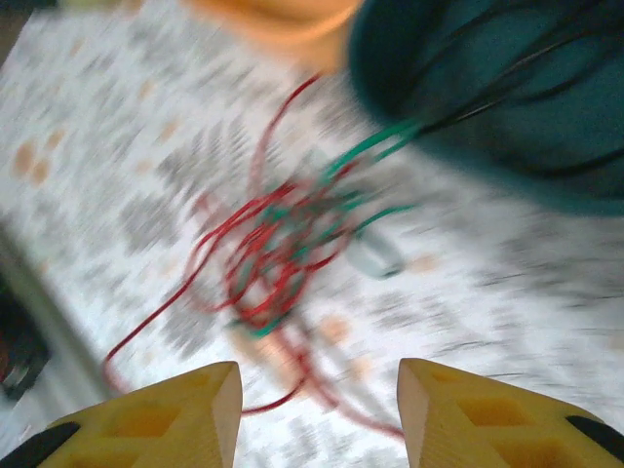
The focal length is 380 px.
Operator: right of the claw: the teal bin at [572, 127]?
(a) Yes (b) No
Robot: (a)
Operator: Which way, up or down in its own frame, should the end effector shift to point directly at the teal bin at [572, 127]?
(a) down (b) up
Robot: (b)
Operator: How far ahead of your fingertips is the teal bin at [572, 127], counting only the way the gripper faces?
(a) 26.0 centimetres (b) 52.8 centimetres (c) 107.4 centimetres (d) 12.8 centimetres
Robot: (d)
